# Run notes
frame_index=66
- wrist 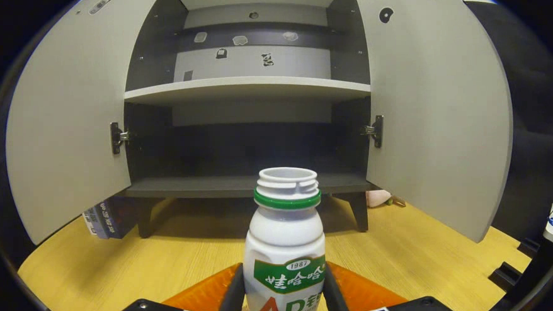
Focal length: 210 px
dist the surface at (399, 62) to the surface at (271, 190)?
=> approximately 0.299 m
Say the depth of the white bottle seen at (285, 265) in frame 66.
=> approximately 0.095 m
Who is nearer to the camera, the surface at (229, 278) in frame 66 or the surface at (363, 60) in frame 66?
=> the surface at (229, 278) in frame 66
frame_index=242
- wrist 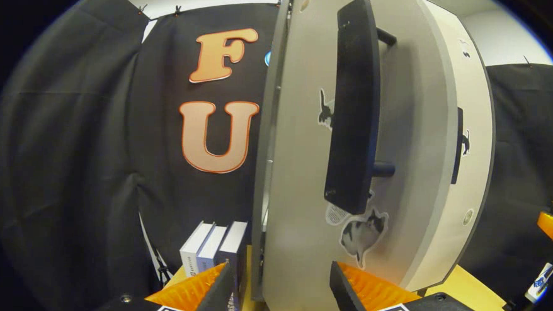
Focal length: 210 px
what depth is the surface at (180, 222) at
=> approximately 0.737 m
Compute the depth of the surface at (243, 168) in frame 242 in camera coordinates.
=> approximately 0.721 m
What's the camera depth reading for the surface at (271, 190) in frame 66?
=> approximately 0.108 m
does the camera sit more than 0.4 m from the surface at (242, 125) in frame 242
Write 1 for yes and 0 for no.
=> 1
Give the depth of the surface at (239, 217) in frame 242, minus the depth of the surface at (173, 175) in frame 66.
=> 0.338 m
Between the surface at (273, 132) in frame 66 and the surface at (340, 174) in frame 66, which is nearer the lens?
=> the surface at (340, 174) in frame 66
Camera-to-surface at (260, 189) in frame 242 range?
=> approximately 0.319 m
